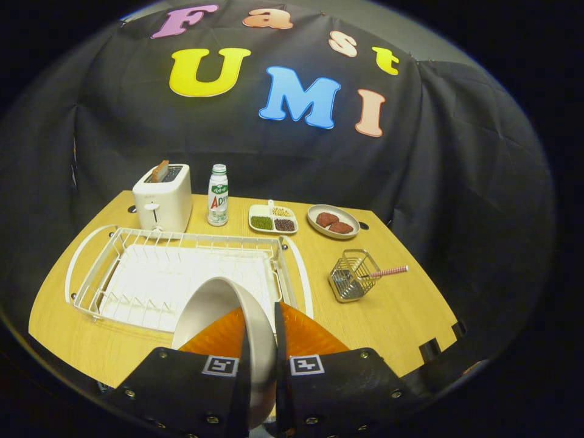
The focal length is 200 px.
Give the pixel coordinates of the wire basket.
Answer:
[351, 280]

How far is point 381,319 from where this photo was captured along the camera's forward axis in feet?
1.129

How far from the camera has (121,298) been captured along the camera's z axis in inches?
9.69

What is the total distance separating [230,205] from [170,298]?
0.446 meters

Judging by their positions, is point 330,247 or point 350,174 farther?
point 350,174

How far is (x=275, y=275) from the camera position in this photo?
16.39 inches

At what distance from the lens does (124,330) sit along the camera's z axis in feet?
0.625

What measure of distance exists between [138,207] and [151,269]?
0.171 m

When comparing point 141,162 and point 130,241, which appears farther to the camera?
point 141,162

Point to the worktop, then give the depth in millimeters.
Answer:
(398, 316), 356 millimeters

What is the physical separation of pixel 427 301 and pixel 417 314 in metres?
0.080

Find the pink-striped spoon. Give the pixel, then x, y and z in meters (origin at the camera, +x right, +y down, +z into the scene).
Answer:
(388, 272), at (0.182, 0.110, 0.328)

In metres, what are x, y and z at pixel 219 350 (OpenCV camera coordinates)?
(-0.033, 0.074, 0.072)

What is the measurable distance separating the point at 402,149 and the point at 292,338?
1230 millimetres

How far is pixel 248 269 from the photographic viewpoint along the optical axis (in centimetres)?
42.3

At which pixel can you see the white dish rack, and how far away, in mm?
(129, 267), 320 mm

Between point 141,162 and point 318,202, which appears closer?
point 141,162

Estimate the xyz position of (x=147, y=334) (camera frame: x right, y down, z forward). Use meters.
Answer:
(-0.231, 0.220, 0.207)

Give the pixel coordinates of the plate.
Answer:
(221, 306)

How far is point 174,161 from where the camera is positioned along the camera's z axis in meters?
0.669

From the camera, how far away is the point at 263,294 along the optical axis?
1.198 feet

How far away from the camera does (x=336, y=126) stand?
2.724ft
